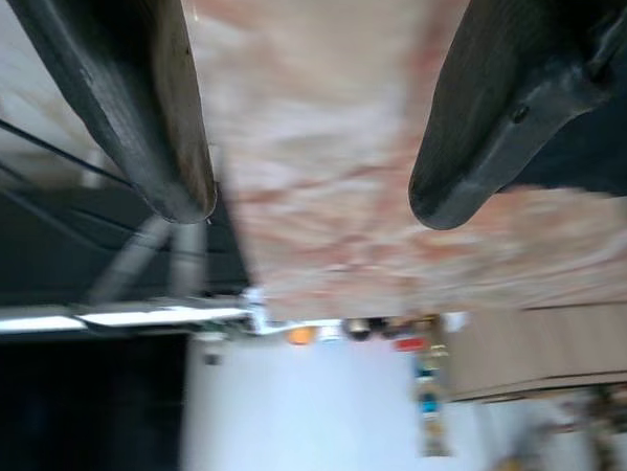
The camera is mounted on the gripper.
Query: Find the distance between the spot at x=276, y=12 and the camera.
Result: 206 mm
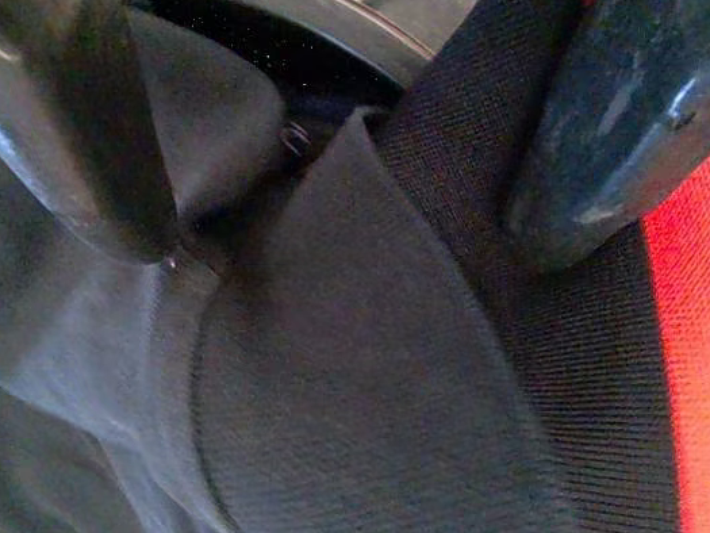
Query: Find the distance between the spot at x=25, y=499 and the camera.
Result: 155 mm
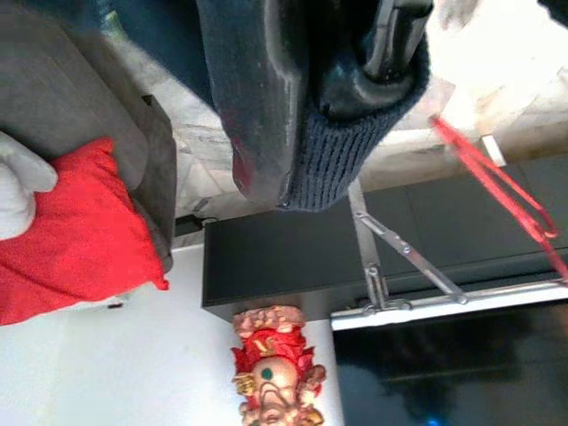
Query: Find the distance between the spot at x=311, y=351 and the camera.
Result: 1272 mm
